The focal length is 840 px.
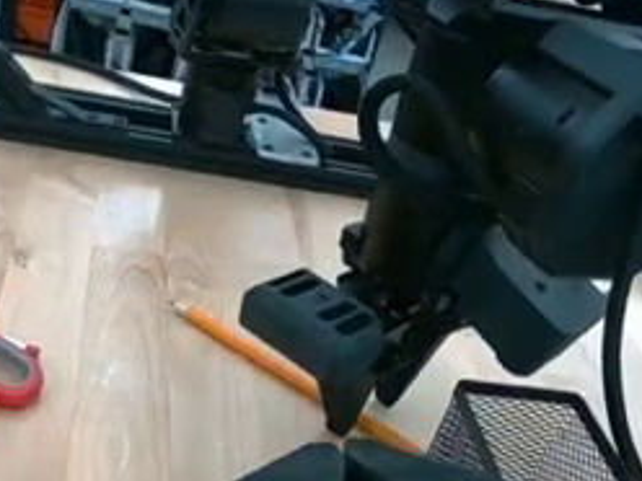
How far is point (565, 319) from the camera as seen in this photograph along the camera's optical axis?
0.357m

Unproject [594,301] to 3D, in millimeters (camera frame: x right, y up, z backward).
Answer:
(116, -27, -369)

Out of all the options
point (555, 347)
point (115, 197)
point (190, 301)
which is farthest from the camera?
point (115, 197)

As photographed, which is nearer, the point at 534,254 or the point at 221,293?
the point at 534,254

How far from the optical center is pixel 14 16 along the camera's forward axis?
2304 mm

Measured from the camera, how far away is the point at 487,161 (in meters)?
0.313

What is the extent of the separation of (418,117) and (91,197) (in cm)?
29.5

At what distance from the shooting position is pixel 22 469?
0.350 metres

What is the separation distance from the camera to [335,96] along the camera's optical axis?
222.5 centimetres

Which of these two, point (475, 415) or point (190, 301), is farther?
point (190, 301)

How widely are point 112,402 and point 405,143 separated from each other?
0.187 meters

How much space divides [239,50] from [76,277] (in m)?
0.219

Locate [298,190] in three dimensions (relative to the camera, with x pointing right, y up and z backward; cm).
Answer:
(-1.9, 3.8, -67.1)

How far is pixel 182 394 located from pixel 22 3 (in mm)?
2160

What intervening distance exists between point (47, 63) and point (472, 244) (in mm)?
509

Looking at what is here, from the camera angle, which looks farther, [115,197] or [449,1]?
[115,197]

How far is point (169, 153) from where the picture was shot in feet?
2.095

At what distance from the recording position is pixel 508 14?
30.7 centimetres

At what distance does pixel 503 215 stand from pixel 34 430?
22.9 cm

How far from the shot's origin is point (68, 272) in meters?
0.488

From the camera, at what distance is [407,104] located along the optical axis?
358mm

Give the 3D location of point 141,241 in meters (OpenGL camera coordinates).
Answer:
(-0.117, -0.001, -0.539)

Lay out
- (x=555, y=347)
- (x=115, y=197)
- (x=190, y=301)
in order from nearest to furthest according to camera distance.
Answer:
(x=555, y=347)
(x=190, y=301)
(x=115, y=197)
